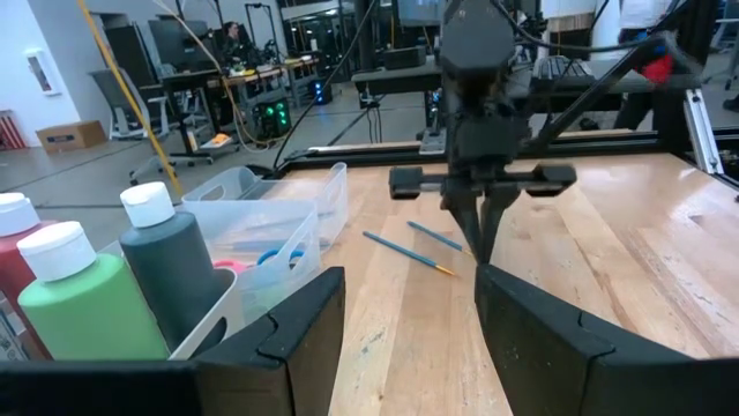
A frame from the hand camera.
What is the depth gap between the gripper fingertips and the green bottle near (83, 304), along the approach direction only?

Around 6.7 cm forward.

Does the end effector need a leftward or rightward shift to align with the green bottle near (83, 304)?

I'd say left.

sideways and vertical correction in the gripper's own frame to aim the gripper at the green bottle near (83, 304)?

Shift 16.0 cm left and 5.5 cm down.

